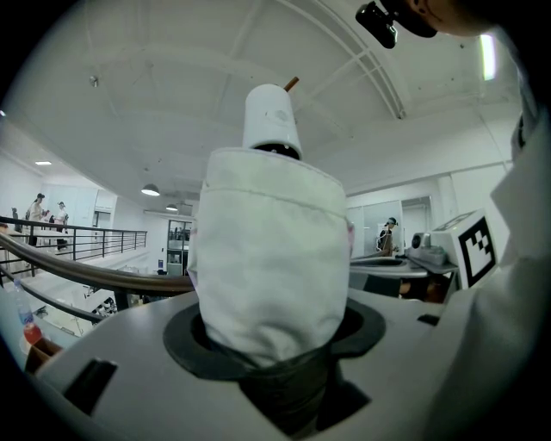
Q: Say the depth of pixel x=387, y=172.
A. 1.13 m
B. 2.01 m
C. 0.63 m
D. 0.36 m
A: B.
Q: Which lies at a shorter distance from the camera: pixel x=157, y=177 or pixel x=305, y=107?
A. pixel x=305, y=107
B. pixel x=157, y=177
A: A.
Q: Distance from camera: which is greater, pixel x=324, y=121 or pixel x=342, y=150?
A. pixel x=342, y=150
B. pixel x=324, y=121
A: A.
Q: Work out how much farther pixel x=182, y=229 lies from the camera than pixel x=346, y=152 does.
A. 3.13 m
B. 5.05 m
A: A.
Q: How far apart, point to point, are pixel x=182, y=229 and pixel x=324, y=121?
A. 12.43 m
B. 7.42 m
A: B.
